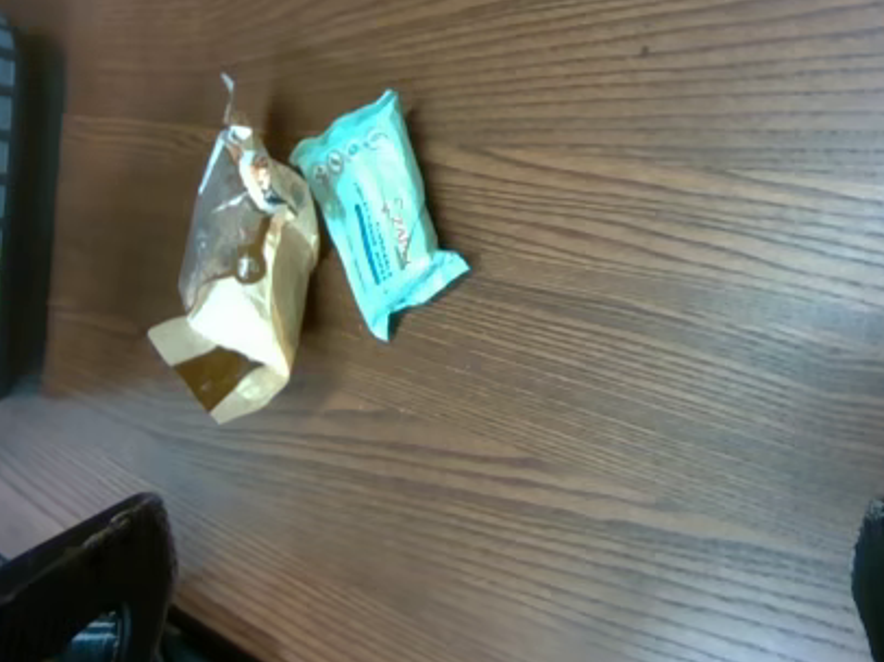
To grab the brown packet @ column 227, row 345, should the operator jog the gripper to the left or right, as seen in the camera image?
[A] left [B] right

[A] left

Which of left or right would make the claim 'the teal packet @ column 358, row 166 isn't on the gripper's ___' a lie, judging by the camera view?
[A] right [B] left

[B] left

